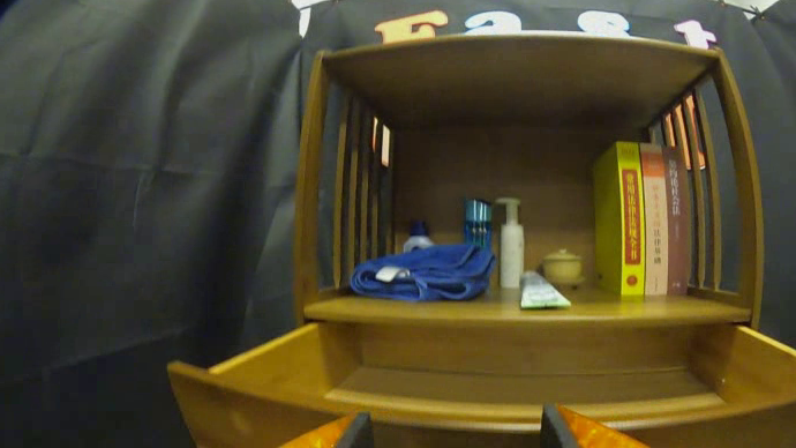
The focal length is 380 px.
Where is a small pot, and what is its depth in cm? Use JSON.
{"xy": [563, 263], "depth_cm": 65.4}
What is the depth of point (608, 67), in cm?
45.8
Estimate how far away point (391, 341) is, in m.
0.51
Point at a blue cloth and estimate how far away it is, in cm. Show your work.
Pixel: (450, 269)
Edges: (352, 275), (490, 271)
Size in pixels = sqrt((490 - 352)^2 + (275 - 271)^2) = 138 px
Real size: about 20.0 cm
Depth = focal length * real size / size in pixels = 380 * 20.0 / 138 = 55.1 cm
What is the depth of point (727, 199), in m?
1.02
